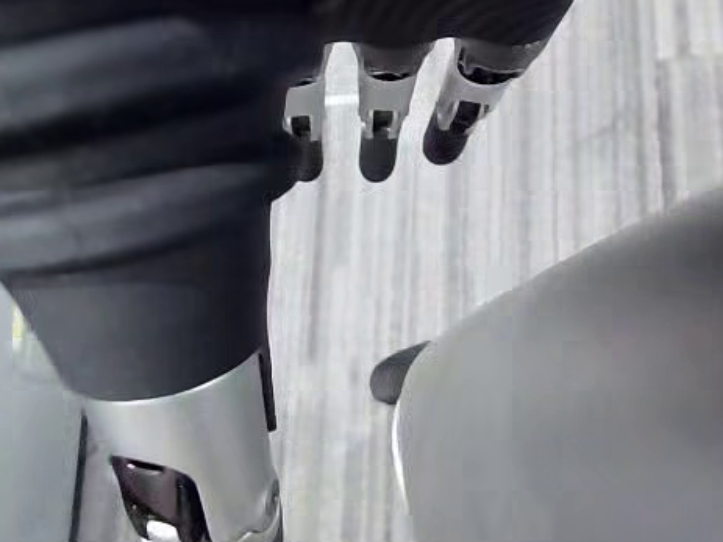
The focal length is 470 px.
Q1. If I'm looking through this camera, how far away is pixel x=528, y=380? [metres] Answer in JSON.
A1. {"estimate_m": 0.107}

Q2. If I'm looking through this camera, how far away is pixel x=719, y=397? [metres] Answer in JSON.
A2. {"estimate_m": 0.106}

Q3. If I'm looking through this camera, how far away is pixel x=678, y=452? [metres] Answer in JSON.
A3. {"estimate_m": 0.108}

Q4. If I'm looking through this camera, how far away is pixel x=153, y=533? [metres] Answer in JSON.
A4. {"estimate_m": 0.061}

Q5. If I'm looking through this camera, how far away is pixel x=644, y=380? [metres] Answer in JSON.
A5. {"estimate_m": 0.084}

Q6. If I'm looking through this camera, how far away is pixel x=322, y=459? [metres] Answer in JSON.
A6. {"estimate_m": 0.605}

